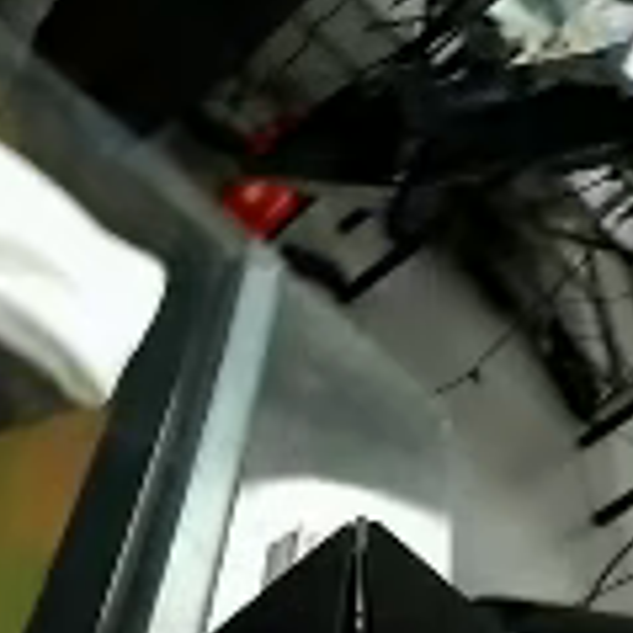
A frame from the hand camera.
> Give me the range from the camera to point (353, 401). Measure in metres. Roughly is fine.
approx. 1.17 metres
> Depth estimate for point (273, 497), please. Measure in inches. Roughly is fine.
approx. 39 inches
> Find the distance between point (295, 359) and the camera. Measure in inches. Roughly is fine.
approx. 45 inches
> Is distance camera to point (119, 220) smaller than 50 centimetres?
no
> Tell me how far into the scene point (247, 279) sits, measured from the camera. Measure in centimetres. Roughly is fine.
approx. 111 centimetres
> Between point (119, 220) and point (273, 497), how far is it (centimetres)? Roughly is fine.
approx. 26 centimetres
